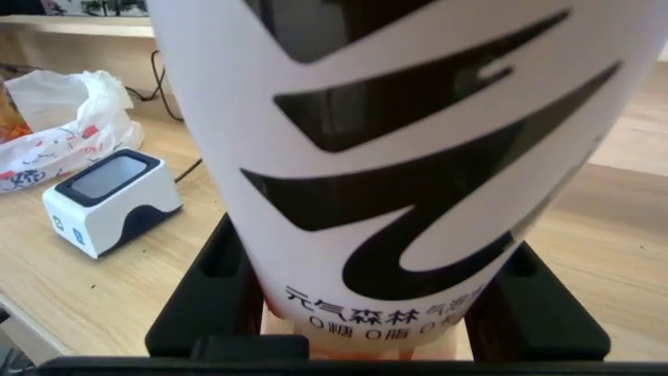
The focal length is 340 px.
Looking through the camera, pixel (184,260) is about 35 centimeters away.
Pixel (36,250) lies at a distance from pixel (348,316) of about 46 centimeters.
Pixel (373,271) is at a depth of 6 centimeters.
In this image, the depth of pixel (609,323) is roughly 27 centimeters.
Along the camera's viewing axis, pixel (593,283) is 31 centimeters out.
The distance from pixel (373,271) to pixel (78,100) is 77 centimeters.
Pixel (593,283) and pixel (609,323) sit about 4 centimeters from each other.
